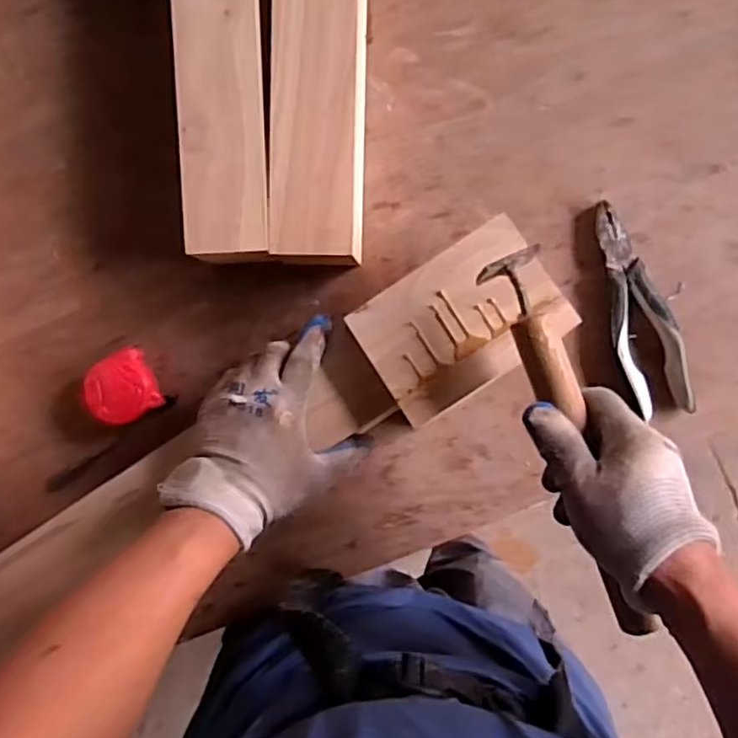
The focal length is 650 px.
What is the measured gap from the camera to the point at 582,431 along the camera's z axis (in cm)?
44.6

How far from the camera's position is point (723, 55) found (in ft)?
1.907

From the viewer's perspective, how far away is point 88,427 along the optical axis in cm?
65.7

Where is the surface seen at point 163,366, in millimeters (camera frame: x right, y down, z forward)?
(-199, -3, 630)

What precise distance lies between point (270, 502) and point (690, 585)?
0.294 m

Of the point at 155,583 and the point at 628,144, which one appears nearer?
the point at 155,583

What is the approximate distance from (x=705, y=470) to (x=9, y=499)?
4.425ft

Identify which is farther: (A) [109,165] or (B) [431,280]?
(A) [109,165]

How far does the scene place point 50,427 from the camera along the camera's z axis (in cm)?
65.7

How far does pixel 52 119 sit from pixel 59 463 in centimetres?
34.2

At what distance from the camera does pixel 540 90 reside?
1.975ft

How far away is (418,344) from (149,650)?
0.282 metres

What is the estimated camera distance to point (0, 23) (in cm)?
63.2

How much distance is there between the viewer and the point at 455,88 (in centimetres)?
60.6

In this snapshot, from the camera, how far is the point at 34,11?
0.626 meters

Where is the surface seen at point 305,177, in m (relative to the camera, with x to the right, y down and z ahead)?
(-0.053, -0.159, 0.540)

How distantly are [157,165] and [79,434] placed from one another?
0.279 metres

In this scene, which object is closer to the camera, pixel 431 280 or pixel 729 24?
pixel 431 280

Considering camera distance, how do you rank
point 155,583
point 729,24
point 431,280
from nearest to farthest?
point 155,583, point 431,280, point 729,24

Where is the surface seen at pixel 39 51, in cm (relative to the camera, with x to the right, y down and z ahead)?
(-31.9, -30.7, 62.8)

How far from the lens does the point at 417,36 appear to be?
60.5 cm

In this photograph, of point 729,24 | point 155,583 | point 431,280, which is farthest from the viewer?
point 729,24

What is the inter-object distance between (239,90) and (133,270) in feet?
0.661
